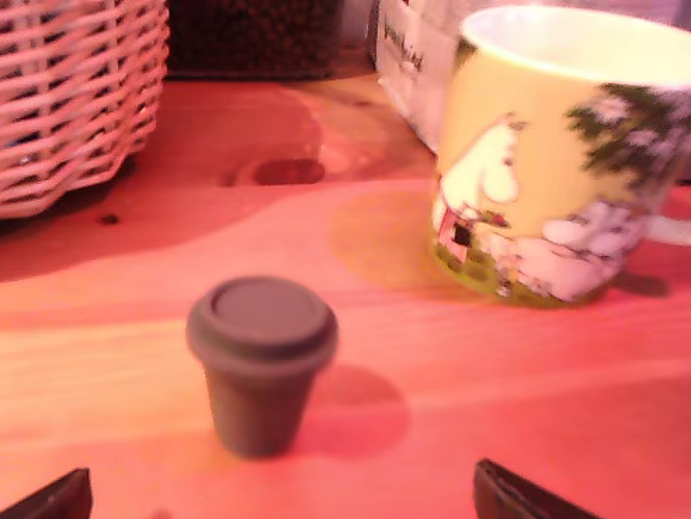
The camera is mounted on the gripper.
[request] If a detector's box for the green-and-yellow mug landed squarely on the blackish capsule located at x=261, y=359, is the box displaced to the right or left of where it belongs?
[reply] Left
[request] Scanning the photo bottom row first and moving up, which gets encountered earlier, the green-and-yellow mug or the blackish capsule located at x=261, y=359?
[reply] The blackish capsule
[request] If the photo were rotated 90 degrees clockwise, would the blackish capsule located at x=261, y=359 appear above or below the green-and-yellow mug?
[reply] Above
